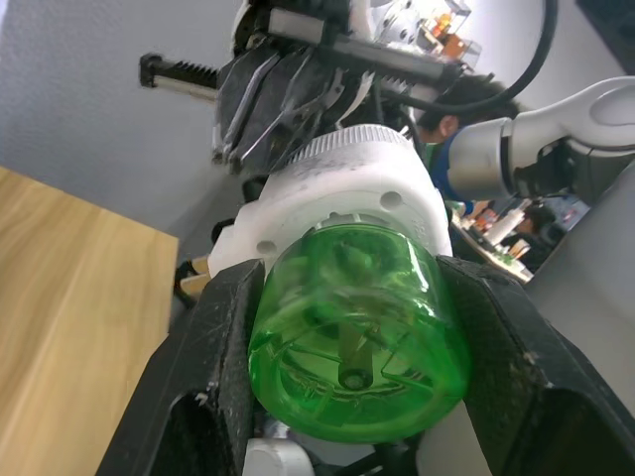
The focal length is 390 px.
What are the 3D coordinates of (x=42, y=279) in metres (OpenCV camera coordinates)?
(-0.264, 0.041, 0.372)

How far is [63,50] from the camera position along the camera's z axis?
0.557m

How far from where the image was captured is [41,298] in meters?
0.355

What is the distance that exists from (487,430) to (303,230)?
62 mm

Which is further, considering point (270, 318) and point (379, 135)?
point (379, 135)

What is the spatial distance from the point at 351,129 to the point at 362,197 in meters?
0.033

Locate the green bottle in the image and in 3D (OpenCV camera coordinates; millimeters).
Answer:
(362, 342), at (9, 20, 75)

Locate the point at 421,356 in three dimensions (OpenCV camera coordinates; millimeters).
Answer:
(20, 23, 74)

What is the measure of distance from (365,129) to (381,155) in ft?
0.064

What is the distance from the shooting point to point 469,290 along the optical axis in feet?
0.250

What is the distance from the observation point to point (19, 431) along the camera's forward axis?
0.889ft

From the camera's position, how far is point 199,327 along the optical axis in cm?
6.7

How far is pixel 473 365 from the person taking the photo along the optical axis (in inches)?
2.95

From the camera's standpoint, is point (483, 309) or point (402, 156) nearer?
point (483, 309)

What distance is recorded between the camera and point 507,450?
0.213 feet

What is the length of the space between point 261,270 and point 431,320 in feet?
0.129

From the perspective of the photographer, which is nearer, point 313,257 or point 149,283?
point 313,257

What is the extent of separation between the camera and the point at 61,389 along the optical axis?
0.309 metres
